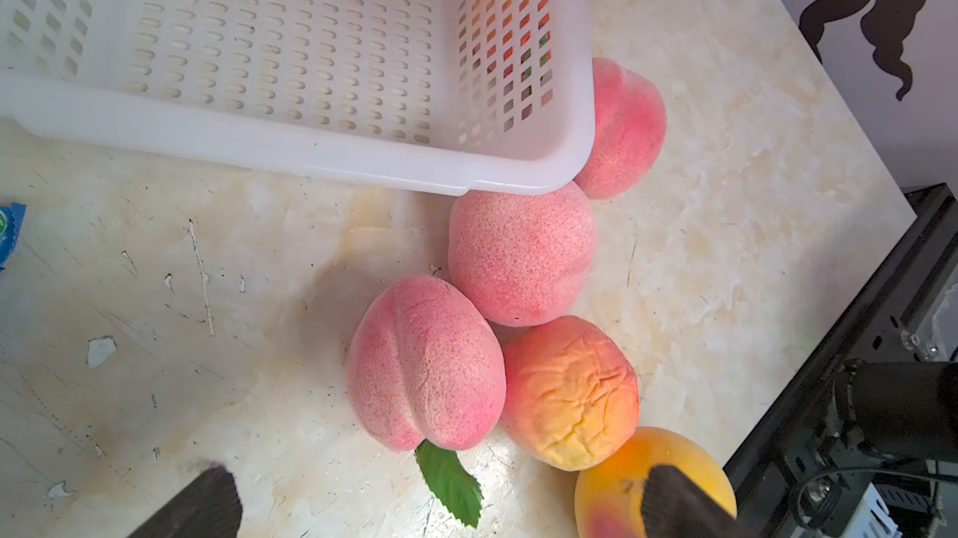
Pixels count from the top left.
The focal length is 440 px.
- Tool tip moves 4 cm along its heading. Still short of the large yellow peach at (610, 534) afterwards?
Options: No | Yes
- Yes
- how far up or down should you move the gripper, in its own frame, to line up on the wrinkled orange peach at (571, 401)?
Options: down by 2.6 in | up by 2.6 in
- down by 2.6 in
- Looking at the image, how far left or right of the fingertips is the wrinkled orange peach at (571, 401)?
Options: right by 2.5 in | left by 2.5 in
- right by 2.5 in
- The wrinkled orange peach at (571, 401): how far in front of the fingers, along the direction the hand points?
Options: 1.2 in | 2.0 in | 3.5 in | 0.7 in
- 3.5 in
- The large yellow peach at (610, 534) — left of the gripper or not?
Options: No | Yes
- No
